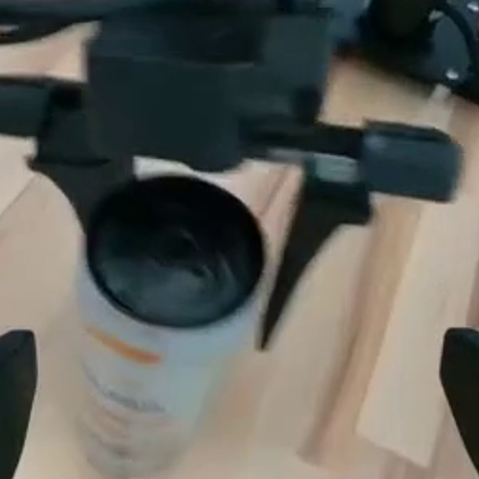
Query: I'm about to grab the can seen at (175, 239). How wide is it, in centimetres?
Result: 6.1
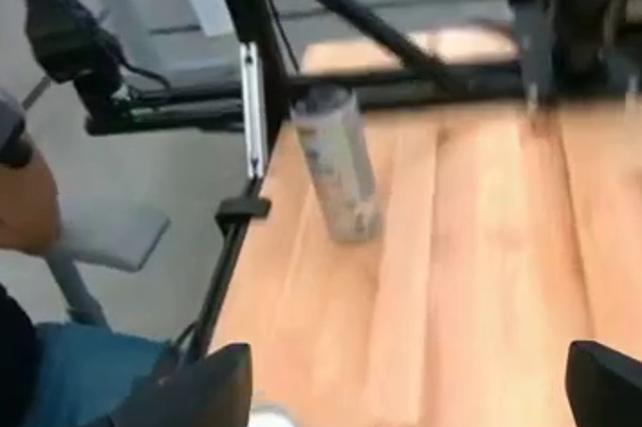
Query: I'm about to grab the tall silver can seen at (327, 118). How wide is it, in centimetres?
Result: 5.3
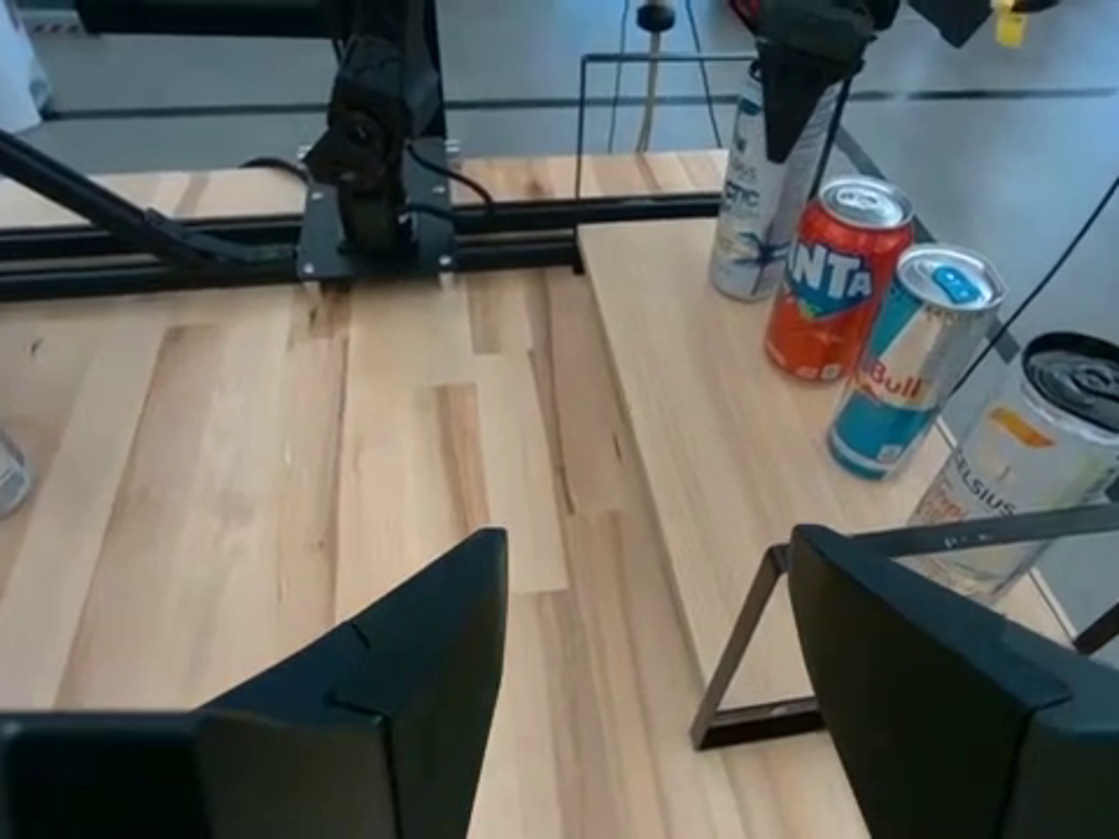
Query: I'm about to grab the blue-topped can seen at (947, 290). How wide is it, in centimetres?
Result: 4.9
